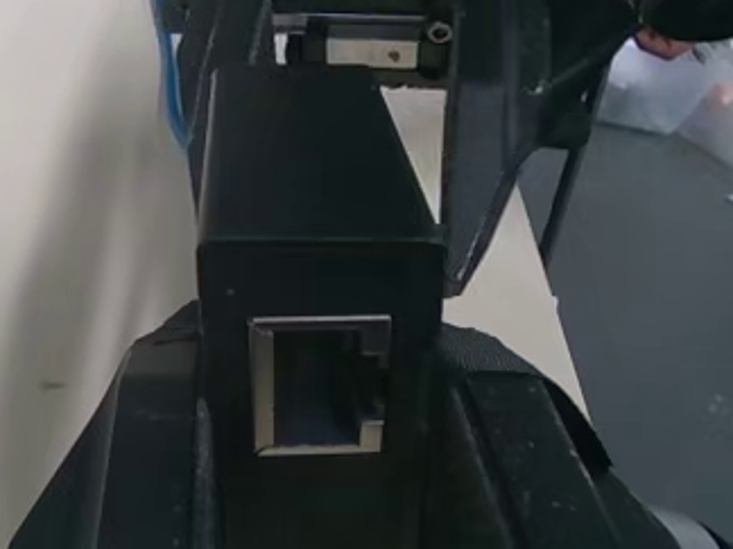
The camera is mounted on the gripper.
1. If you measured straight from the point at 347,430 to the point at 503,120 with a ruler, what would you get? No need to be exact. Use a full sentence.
The segment joining the point at 347,430 and the point at 503,120 has a length of 3 in.
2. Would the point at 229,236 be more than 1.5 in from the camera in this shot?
Yes
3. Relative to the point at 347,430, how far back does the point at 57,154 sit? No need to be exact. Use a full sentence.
Seen from the camera, the point at 57,154 lies further off than the point at 347,430 by about 8 in.
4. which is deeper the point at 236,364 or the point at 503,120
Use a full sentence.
Of the point at 236,364 and the point at 503,120, the more remote from the camera is the point at 503,120.
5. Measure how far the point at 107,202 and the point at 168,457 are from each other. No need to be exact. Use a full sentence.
In the real scene, the point at 107,202 and the point at 168,457 are separated by 9 in, point to point.
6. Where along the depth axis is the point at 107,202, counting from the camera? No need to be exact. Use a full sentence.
The z-distance from the camera to the point at 107,202 is 11 in.
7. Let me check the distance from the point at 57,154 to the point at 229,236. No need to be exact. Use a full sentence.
Taking depth into account, the point at 57,154 and the point at 229,236 are 9 in apart.
